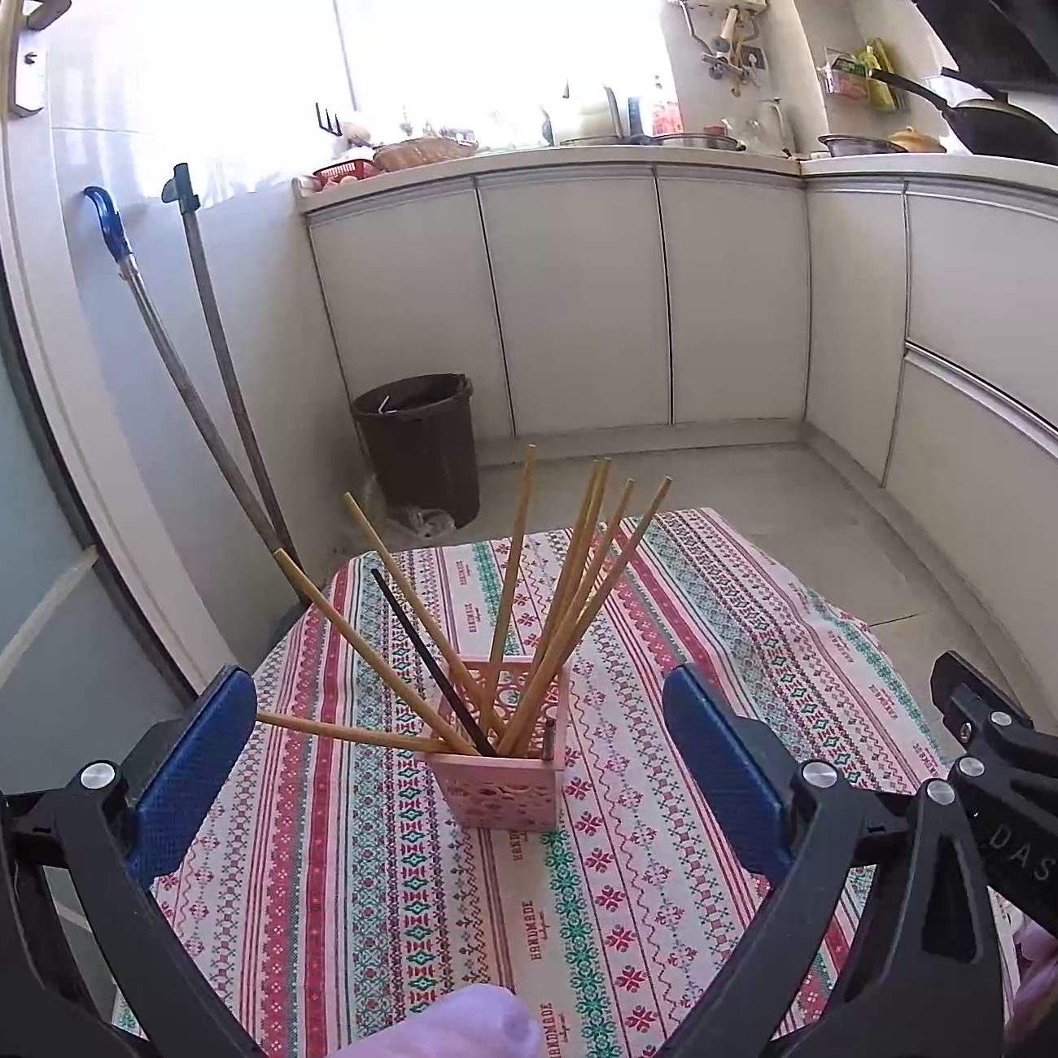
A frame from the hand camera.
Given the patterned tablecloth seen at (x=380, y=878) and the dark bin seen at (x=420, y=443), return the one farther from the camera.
The dark bin is further away.

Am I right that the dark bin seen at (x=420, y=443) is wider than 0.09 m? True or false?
true

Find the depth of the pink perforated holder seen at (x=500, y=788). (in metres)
It's roughly 0.249 m from the lens.

